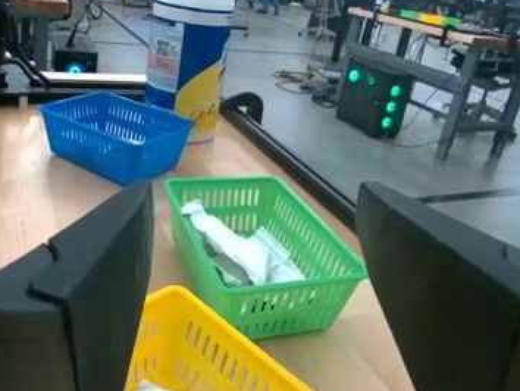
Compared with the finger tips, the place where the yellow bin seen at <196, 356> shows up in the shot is lower.
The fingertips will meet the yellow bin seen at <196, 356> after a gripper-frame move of 1.6 centimeters left, 16.0 centimeters down and 11.3 centimeters forward.
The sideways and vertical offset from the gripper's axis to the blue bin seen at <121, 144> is 10.2 centimeters left and 13.8 centimeters down.
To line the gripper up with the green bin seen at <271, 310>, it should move 3.5 centimeters right and 18.1 centimeters down.
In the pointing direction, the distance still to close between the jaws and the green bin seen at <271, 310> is 17.4 centimeters.
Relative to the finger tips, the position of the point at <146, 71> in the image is higher.
